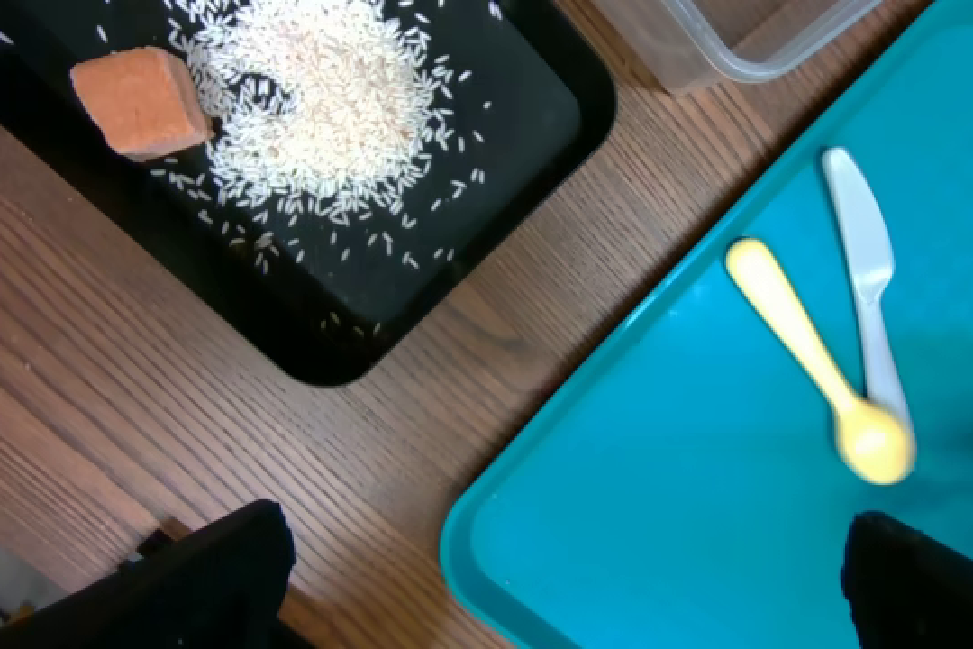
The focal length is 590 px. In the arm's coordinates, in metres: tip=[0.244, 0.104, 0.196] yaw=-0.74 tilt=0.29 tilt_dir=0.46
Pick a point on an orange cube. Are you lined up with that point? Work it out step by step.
Orange cube: pixel (132, 83)
Spot straight below the gripper: (523, 318)
Gap right in the image ≈ -0.157 m
Gap up in the image ≈ 0.102 m
Image right, in the arm's axes = (cos(yaw), sin(yaw)) = (cos(-0.74), sin(-0.74)) = (0.738, -0.674)
Image up, in the arm's axes = (-sin(yaw), cos(yaw)) = (0.674, 0.738)
Move = gap right × image right + gap up × image up = -0.157 × (0.738, -0.674) + 0.102 × (0.674, 0.738) = (-0.047, 0.181) m
New position = tip + move = (0.244, 0.104) + (-0.047, 0.181) = (0.197, 0.285) m
Distance to move = √((-0.047)² + 0.181²) = 0.187 m
Lined up (within 0.02 m)? 0.187 ≥ 0.02, so no
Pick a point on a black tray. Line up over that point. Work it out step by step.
Black tray: pixel (541, 78)
Spot straight below the gripper: (523, 318)
Gap right in the image ≈ 0.009 m
Gap up in the image ≈ 0.114 m
Image right, in the arm's axes = (cos(yaw), sin(yaw)) = (cos(-0.74), sin(-0.74)) = (0.738, -0.674)
Image up, in the arm's axes = (-sin(yaw), cos(yaw)) = (0.674, 0.738)
Move = gap right × image right + gap up × image up = 0.009 × (0.738, -0.674) + 0.114 × (0.674, 0.738) = (0.083, 0.078) m
New position = tip + move = (0.244, 0.104) + (0.083, 0.078) = (0.327, 0.182) m
Distance to move = √(0.083² + 0.078²) = 0.114 m
Lined up before the move (within 0.02 m)? 0.114 ≥ 0.02, so no
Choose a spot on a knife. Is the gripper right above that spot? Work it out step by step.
Knife: pixel (869, 258)
Spot straight below the gripper: (523, 318)
Gap right in the image ≈ 0.176 m
Gap up in the image ≈ 0.031 m
Image right, in the arm's axes = (cos(yaw), sin(yaw)) = (cos(-0.74), sin(-0.74)) = (0.738, -0.674)
Image up, in the arm's axes = (-sin(yaw), cos(yaw)) = (0.674, 0.738)
Move = gap right × image right + gap up × image up = 0.176 × (0.738, -0.674) + 0.031 × (0.674, 0.738) = (0.151, -0.096) m
New position = tip + move = (0.244, 0.104) + (0.151, -0.096) = (0.395, 0.008) m
Distance to move = √(0.151² + (-0.096)²) = 0.179 m
Lined up (within 0.02 m)? 0.179 ≥ 0.02, so no
